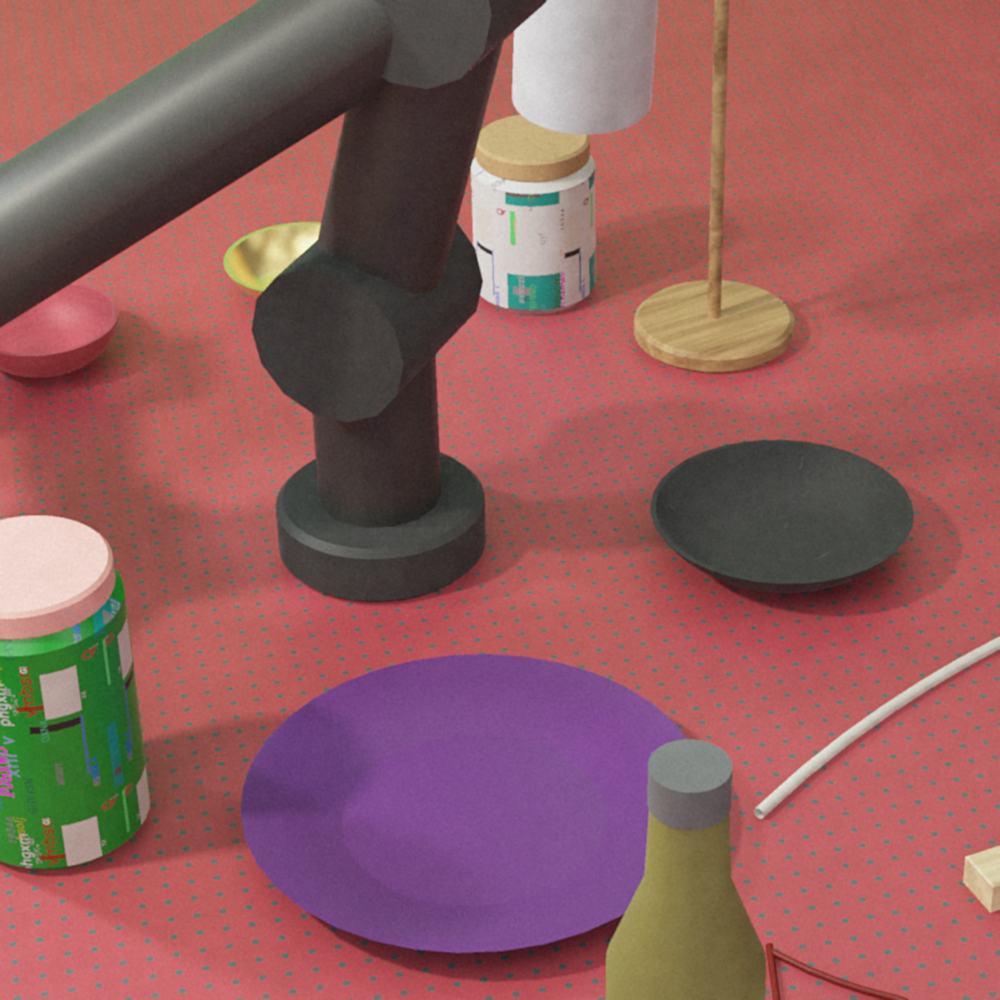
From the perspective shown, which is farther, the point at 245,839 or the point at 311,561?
the point at 311,561

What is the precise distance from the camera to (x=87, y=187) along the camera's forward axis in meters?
1.25

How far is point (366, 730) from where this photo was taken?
1.31 meters

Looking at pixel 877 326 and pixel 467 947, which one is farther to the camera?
pixel 877 326

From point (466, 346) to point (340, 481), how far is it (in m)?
0.27

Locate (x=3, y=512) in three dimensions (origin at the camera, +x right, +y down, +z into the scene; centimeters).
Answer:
(-28.4, 0.7, 150.6)

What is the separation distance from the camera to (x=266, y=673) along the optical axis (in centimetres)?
137.2

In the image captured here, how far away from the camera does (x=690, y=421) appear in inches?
61.89

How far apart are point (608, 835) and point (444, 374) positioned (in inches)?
17.79

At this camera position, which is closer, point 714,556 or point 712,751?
point 712,751

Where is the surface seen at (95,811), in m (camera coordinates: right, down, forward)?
(-0.189, 0.145, 1.230)

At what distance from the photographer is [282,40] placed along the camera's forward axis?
1.24 metres

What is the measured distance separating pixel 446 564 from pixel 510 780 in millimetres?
172

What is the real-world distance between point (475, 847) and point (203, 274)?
0.61 m

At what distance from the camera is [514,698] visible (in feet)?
4.36

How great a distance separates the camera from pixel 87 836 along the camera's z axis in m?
1.23

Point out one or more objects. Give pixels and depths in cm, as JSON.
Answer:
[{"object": "bowl", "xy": [782, 514], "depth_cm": 147.8}]

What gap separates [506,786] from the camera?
128.4 cm
